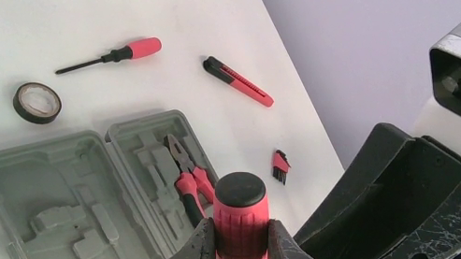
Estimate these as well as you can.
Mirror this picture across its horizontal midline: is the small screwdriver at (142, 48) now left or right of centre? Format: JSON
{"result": "left"}
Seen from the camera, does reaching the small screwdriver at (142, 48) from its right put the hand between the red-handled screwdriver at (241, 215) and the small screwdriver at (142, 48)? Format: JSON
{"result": "yes"}
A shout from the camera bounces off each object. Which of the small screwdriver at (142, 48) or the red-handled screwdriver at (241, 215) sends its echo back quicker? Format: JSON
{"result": "the red-handled screwdriver"}
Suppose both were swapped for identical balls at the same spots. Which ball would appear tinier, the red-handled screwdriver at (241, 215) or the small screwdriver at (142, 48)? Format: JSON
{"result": "the small screwdriver"}
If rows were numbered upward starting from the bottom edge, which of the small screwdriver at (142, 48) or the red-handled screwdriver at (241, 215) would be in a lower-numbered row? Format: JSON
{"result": "the red-handled screwdriver"}
